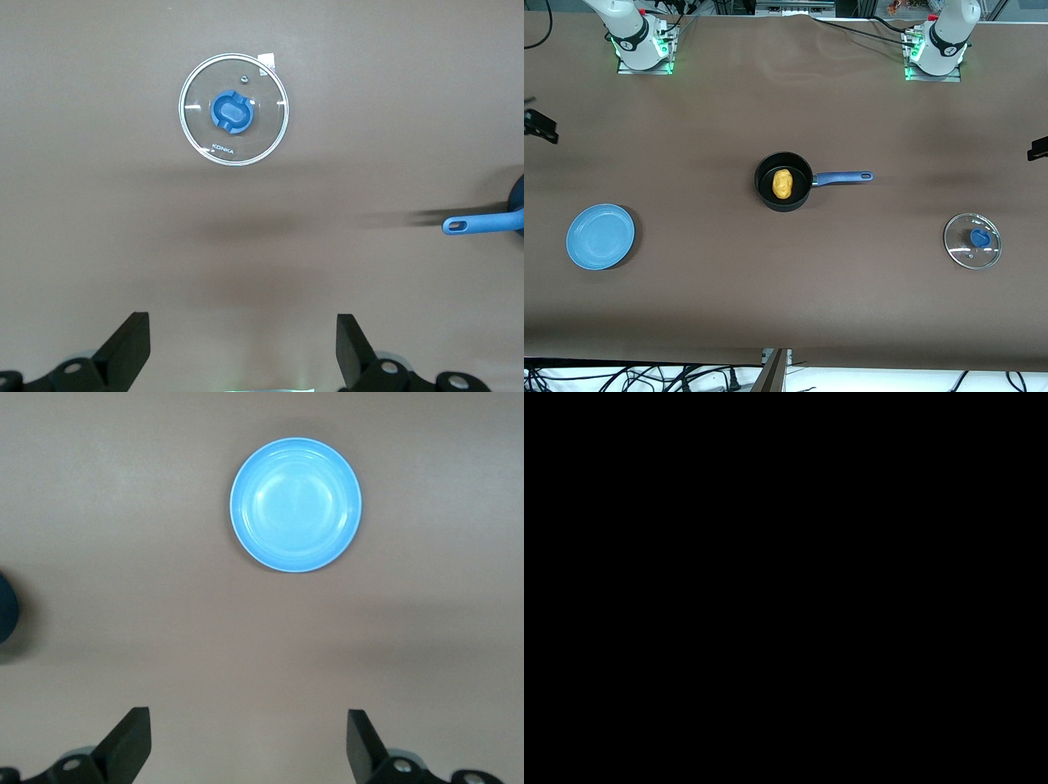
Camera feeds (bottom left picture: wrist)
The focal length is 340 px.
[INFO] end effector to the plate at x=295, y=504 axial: 38.3 centimetres.
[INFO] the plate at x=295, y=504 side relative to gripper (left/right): Right.
